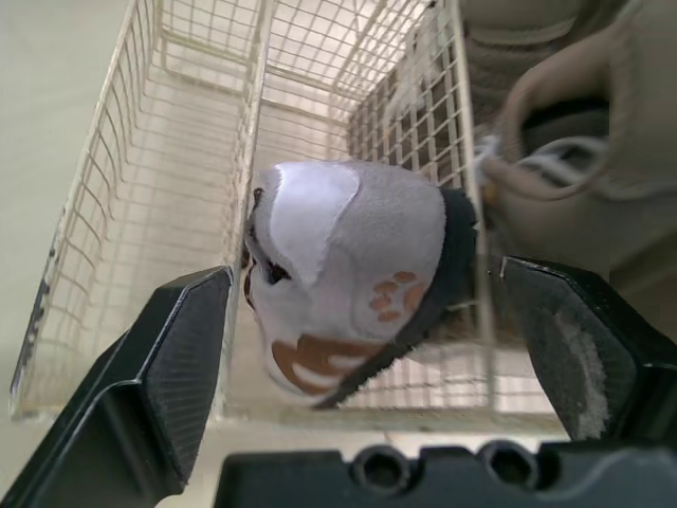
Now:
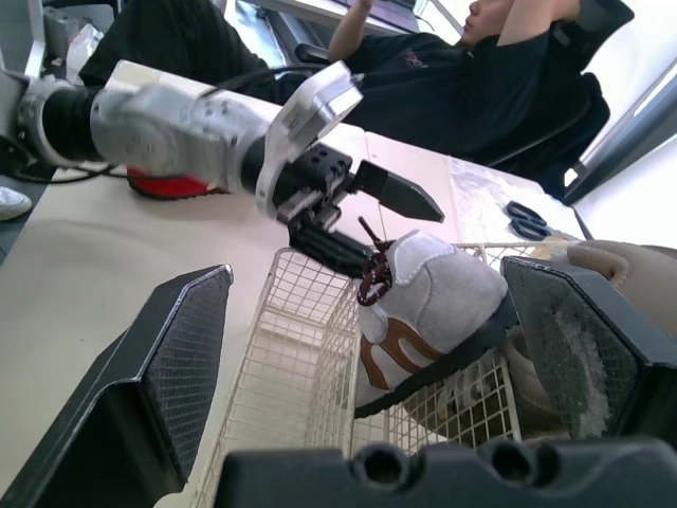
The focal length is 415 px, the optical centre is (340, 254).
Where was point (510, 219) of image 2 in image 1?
out of view
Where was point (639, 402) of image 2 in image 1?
on the gripper
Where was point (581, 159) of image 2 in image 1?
out of view
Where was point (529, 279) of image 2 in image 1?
on the gripper
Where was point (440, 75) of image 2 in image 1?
out of view
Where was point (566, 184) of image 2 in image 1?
out of view
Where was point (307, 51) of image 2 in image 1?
out of view
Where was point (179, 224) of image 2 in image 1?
out of view
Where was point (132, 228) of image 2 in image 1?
out of view
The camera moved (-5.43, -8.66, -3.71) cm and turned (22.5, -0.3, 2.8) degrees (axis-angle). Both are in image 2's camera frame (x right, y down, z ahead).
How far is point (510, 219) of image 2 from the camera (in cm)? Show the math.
In image 1: out of view, so can't triangulate
Depth by eye ≈ 68.5 cm
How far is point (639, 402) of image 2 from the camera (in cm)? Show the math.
In image 1: it moves with the camera, so can't triangulate
Depth by eye ≈ 6.1 cm
